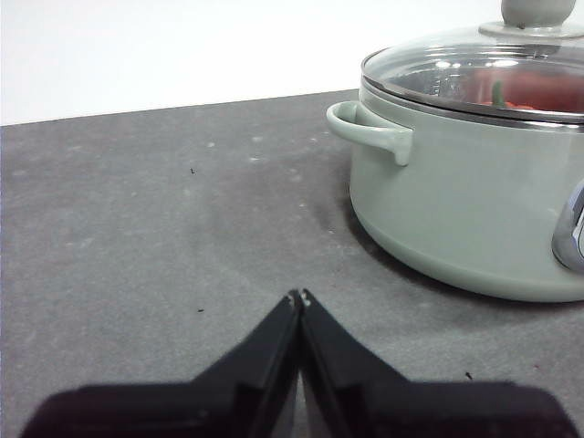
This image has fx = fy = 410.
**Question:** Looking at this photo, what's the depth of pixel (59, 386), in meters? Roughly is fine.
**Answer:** 0.25m

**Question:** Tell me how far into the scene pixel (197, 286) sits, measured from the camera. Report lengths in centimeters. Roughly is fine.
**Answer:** 32cm

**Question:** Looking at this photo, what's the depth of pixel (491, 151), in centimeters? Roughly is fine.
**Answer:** 23cm

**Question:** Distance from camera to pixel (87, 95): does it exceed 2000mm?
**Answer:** no

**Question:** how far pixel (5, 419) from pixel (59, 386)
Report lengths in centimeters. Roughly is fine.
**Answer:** 3cm

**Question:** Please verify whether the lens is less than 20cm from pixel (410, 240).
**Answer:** no

